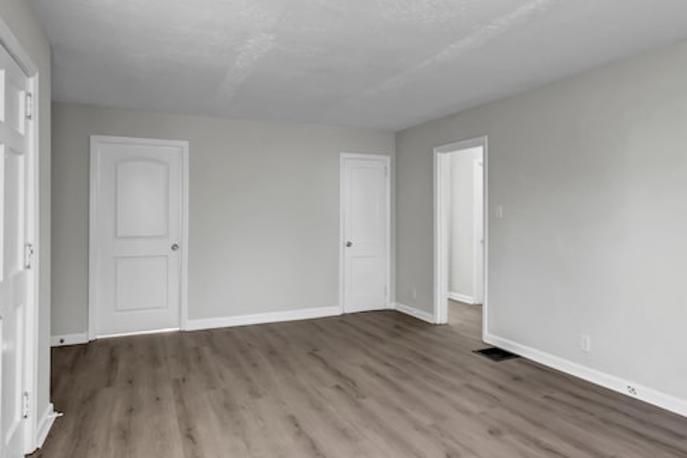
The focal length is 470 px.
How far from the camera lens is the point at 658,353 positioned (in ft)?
9.93

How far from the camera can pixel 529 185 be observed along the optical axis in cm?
408

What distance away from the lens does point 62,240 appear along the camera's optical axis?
4.97 metres

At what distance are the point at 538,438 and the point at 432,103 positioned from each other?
319 cm

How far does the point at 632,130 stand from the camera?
3.17 meters

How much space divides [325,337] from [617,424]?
9.64ft

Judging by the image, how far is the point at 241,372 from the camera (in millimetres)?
3992

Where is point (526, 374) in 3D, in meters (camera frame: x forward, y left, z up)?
(3.73, -1.51, -1.19)

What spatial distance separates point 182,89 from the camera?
4.28m

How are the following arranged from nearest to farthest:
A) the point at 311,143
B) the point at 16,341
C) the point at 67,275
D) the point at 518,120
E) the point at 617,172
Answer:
1. the point at 16,341
2. the point at 617,172
3. the point at 518,120
4. the point at 67,275
5. the point at 311,143

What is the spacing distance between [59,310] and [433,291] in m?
3.97

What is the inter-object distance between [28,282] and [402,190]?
14.4ft

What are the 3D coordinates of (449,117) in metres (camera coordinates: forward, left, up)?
(5.20, -1.21, 1.27)

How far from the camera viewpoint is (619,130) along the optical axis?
3253mm

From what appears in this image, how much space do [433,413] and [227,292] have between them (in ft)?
10.5

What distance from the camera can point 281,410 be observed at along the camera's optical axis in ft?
10.5

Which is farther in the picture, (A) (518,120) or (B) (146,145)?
(B) (146,145)

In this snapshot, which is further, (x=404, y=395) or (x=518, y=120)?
(x=518, y=120)

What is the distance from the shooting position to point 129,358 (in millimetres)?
4446

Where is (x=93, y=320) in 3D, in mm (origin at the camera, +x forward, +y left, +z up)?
(5077, 2561, -943)

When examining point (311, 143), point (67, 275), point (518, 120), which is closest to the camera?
point (518, 120)

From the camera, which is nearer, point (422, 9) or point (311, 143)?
point (422, 9)

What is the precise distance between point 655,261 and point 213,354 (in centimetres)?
378
